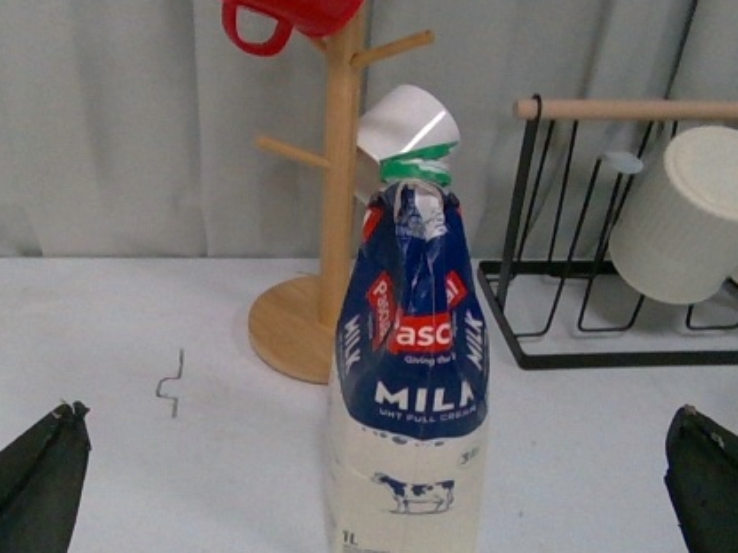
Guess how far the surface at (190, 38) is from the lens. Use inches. Approximately 19.3in.
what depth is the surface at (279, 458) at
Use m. Roughly 0.434m.
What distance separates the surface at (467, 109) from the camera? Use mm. Estimated at 547mm.
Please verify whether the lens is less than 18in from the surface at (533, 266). No.
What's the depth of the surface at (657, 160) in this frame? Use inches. I'd say 18.1in.
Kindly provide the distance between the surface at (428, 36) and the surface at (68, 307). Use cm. Around 35.2cm, point to point.
